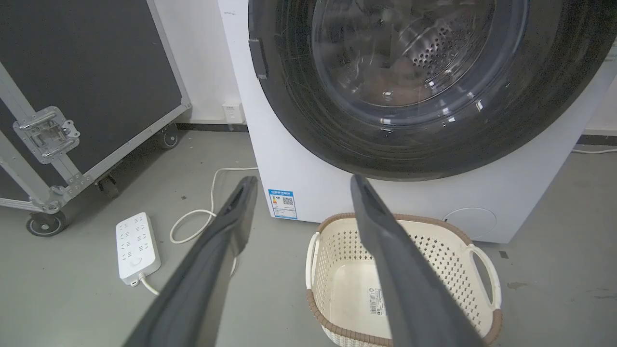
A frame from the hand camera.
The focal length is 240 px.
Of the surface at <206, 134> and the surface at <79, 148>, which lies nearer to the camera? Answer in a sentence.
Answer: Between the surface at <79, 148> and the surface at <206, 134>, the nearer to the camera turns out to be the surface at <79, 148>.
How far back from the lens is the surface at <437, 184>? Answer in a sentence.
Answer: From the lens, the surface at <437, 184> is about 496 millimeters away.
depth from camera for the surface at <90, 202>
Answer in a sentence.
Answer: The surface at <90, 202> appears at a camera distance of 904 millimeters.
